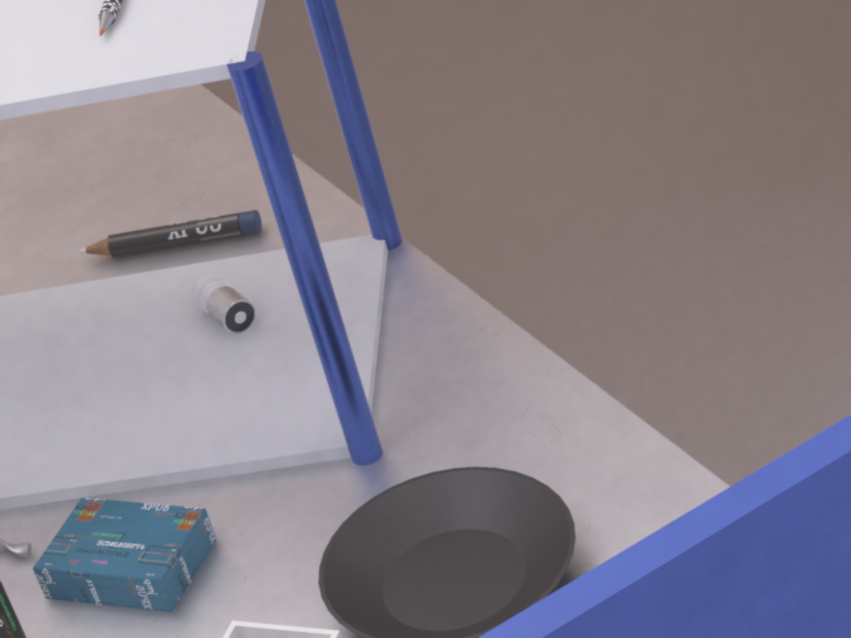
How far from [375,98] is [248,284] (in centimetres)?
168.6

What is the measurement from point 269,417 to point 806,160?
1550 millimetres

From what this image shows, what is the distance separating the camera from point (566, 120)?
3.095 metres

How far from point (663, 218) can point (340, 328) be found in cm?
152.4

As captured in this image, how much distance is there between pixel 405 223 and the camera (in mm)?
2972

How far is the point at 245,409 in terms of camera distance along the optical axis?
4.881 feet

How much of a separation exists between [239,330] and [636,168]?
146.8 centimetres

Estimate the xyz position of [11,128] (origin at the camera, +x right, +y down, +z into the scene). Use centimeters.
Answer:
(-36.1, -16.7, 192.0)

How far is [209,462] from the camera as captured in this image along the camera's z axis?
1449 millimetres

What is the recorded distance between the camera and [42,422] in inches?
60.23

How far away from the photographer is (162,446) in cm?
147.5

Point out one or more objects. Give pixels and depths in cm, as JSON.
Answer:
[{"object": "plate", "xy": [447, 555], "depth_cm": 133.0}, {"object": "marker", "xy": [177, 235], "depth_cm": 168.4}]

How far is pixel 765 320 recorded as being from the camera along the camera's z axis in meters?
2.620

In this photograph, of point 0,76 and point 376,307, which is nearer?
point 0,76

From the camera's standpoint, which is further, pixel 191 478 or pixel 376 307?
pixel 376 307

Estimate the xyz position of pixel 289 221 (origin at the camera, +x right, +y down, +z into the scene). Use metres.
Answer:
(-0.081, -0.058, 1.316)

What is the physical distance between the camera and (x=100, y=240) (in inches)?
67.03
